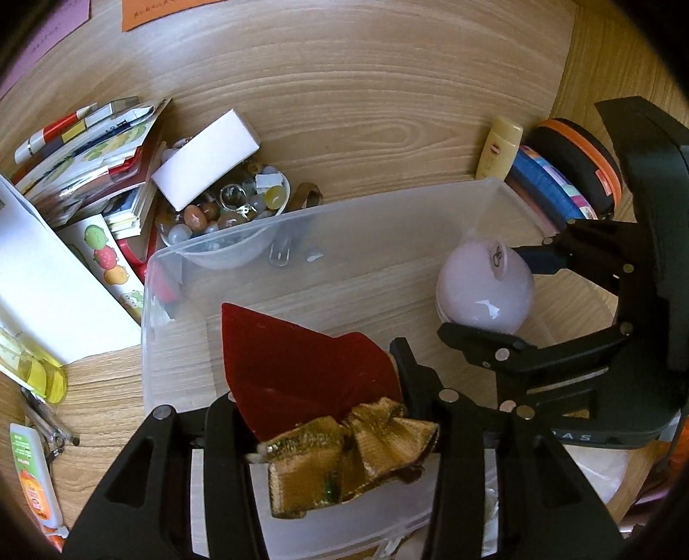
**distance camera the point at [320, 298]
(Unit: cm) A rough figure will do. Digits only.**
20

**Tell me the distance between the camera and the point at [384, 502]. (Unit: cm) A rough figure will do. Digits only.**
11

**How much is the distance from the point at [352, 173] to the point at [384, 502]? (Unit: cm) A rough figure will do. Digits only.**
29

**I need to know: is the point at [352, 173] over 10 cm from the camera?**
Yes

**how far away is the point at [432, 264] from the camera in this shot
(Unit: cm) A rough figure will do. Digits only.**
22

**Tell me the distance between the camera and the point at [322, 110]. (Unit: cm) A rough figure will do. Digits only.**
21

